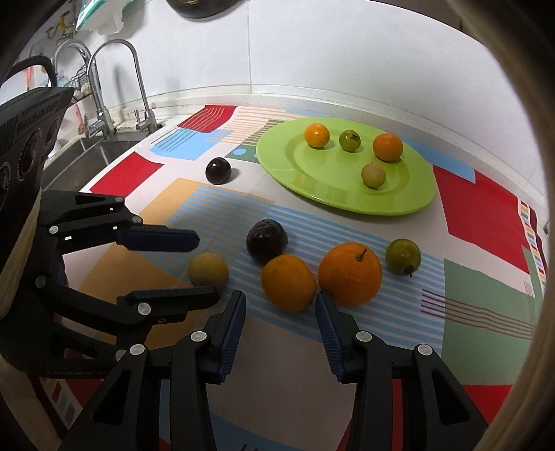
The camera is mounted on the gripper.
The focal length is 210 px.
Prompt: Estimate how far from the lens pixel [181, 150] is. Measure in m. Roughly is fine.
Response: 0.27

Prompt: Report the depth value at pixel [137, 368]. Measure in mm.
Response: 50

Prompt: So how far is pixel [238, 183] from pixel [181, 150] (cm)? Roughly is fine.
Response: 14

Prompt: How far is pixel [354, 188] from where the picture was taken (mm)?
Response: 201

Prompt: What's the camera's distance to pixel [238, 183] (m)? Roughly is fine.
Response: 0.21

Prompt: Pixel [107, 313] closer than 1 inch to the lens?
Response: No

